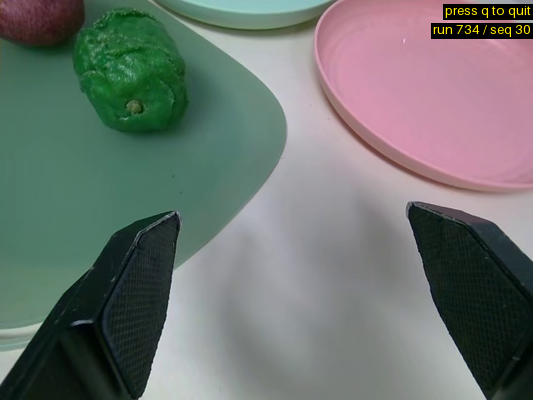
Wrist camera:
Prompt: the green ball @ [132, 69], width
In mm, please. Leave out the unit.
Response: 52

